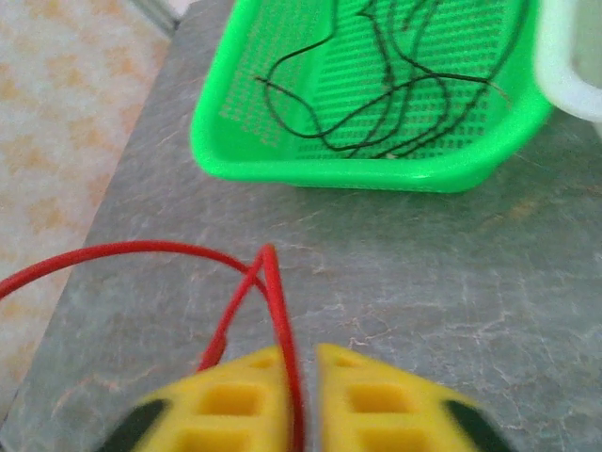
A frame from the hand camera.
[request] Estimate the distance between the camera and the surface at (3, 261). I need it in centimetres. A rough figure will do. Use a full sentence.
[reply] The distance between the lens and the surface at (3, 261) is 52 centimeters.
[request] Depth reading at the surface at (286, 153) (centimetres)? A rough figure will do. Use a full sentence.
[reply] The picture puts the surface at (286, 153) at a depth of 37 centimeters.
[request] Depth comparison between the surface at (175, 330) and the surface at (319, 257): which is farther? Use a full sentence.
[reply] For the surface at (175, 330) versus the surface at (319, 257), the deeper object is the surface at (175, 330).
